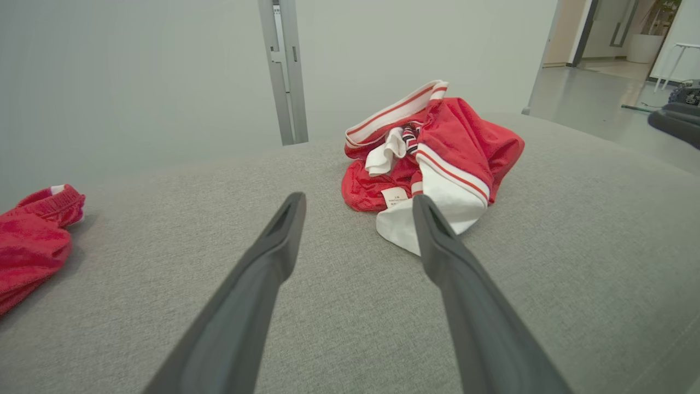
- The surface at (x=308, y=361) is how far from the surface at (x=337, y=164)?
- 261 mm
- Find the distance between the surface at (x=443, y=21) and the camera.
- 794 mm
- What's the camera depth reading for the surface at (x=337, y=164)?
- 389 mm
